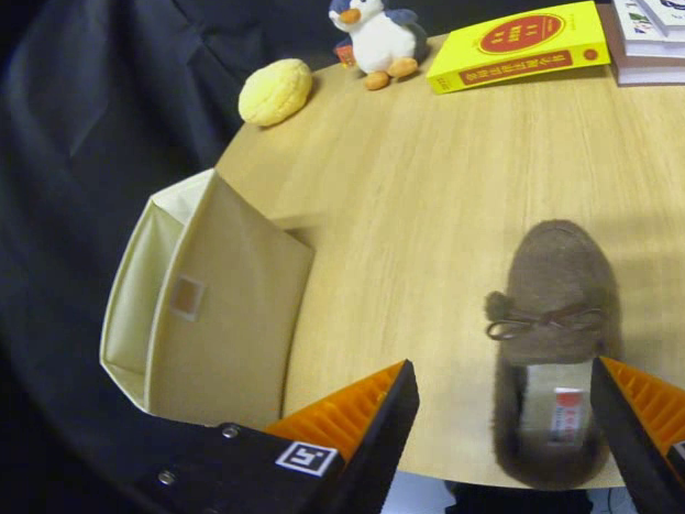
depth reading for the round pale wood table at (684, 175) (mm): 216
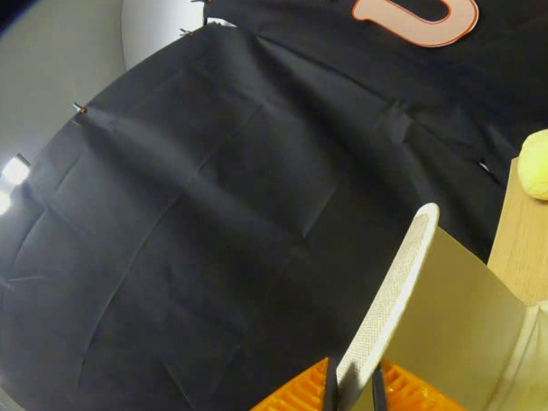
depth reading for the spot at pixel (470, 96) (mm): 699
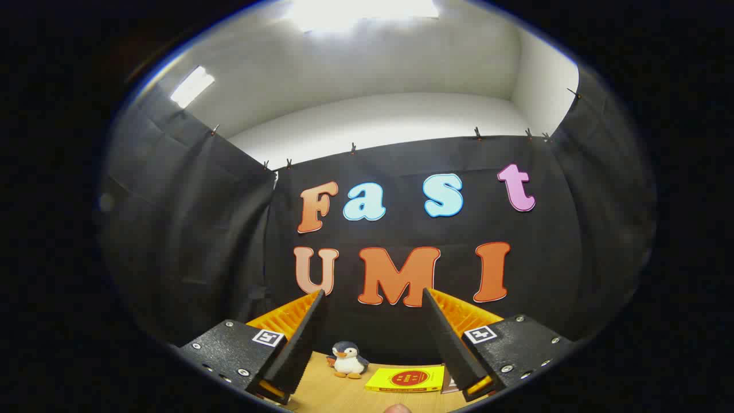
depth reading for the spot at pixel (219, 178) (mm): 857
